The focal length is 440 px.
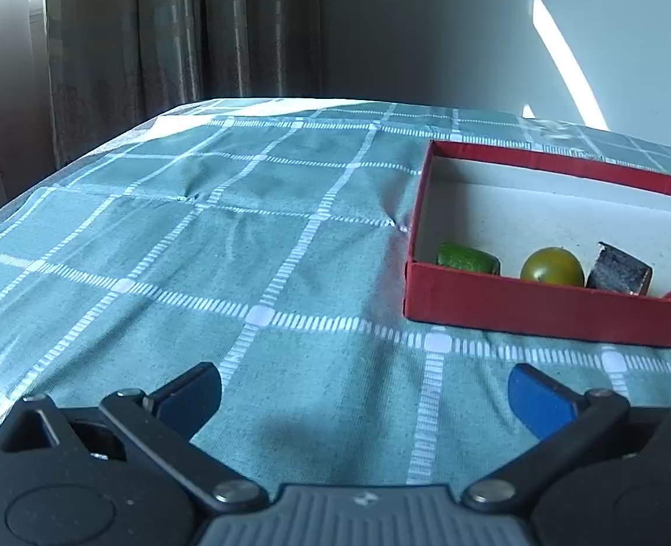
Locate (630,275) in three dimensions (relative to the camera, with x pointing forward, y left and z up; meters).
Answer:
(0.184, -0.148, -0.002)

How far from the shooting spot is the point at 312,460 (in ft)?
0.486

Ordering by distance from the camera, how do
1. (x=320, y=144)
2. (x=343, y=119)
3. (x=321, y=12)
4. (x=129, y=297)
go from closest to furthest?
(x=129, y=297), (x=320, y=144), (x=343, y=119), (x=321, y=12)

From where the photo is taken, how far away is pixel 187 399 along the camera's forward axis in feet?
0.374

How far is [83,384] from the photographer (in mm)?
173

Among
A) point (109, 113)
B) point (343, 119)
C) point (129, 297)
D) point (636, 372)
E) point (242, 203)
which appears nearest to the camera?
point (636, 372)

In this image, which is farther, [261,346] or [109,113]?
[109,113]

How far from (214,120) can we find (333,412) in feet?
1.482

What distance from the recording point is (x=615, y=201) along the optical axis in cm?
31.5

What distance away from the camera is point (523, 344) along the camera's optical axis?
0.641 ft

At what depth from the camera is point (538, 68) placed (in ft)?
3.090

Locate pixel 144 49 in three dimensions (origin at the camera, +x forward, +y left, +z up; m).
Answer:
(0.725, 0.388, 0.438)

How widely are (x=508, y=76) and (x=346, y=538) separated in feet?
3.879

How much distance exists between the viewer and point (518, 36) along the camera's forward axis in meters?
0.923

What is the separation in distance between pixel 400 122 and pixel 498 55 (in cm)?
69.3

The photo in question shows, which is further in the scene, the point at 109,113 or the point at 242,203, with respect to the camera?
the point at 109,113

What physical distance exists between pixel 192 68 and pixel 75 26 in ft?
0.935

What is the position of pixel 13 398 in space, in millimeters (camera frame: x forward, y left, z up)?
(159, 154, -60)

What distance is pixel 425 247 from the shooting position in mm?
265

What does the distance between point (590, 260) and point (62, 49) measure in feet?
2.744

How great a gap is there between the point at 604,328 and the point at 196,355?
0.643 feet

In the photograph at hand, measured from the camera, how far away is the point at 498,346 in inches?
7.68

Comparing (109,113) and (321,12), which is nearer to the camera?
(109,113)
